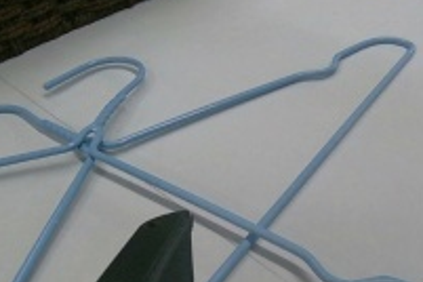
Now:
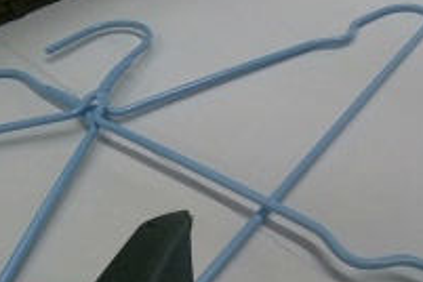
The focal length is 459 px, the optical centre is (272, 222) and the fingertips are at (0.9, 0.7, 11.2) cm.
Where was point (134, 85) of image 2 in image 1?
[129, 118]
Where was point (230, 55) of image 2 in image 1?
[220, 88]
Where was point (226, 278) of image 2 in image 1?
out of view
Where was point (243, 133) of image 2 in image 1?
[232, 163]
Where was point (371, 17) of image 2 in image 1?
[353, 50]
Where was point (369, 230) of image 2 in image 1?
[351, 253]
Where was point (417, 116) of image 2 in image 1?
[397, 144]
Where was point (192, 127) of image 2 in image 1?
[184, 158]
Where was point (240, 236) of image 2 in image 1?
[230, 261]
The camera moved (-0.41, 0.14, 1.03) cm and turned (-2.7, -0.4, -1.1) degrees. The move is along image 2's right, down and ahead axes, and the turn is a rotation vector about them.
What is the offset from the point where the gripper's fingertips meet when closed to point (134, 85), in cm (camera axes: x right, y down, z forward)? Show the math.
In image 1: (129, 118)
Lens distortion: small
Without the rotation = (129, 118) rotated by (2.7, 0.4, 1.1) degrees = (133, 93)
Shift in y = 93 - 85 = 8 px, too small to triangulate
Depth by eye ≈ 25.9 cm
Right of the camera = (x - centre x) · depth / focal length = (134 - 272) · 25.9 / 459 = -7.8 cm
Down from the camera = (y - centre y) · depth / focal length = (85 - 222) · 25.9 / 459 = -7.7 cm
From the fingertips = (right, down, depth) - fingertips = (-7.8, -7.7, 25.9) - (0.9, 0.7, 11.2) = (-8.7, -8.4, 14.7) cm
Would the fingertips close on that exact spot? no
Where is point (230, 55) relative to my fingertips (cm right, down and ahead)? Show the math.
In image 1: (220, 88)
Lens distortion: small
Without the rotation = (220, 88) rotated by (2.7, 0.4, 1.1) degrees = (225, 63)
Shift in y = 63 - 55 = 8 px, too small to triangulate
Depth by eye ≈ 27.6 cm
Right of the camera = (x - centre x) · depth / focal length = (230 - 272) · 27.6 / 459 = -2.5 cm
Down from the camera = (y - centre y) · depth / focal length = (55 - 222) · 27.6 / 459 = -10.0 cm
From the fingertips = (right, down, depth) - fingertips = (-2.5, -10.0, 27.6) - (0.9, 0.7, 11.2) = (-3.4, -10.7, 16.4) cm
Would the fingertips close on that exact spot? no
